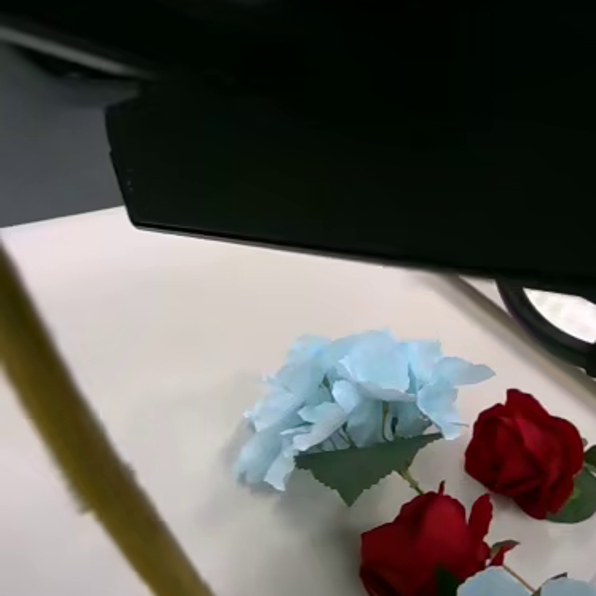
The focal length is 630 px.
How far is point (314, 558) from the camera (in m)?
0.37
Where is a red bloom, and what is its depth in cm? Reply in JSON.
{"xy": [423, 548], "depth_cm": 33.3}
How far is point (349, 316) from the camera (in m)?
0.58
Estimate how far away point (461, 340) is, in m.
0.63
